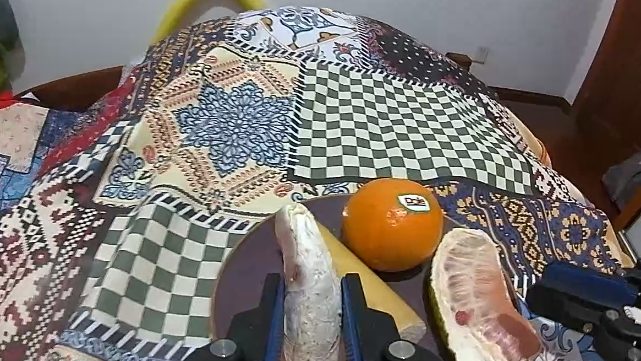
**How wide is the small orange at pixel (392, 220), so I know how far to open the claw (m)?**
Roughly 0.066 m.

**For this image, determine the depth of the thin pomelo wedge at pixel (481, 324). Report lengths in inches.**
It's 6.5 in away.

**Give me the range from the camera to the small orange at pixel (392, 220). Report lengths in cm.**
The depth is 19.6 cm.

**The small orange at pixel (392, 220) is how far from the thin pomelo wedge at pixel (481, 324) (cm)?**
My estimate is 8.2 cm.

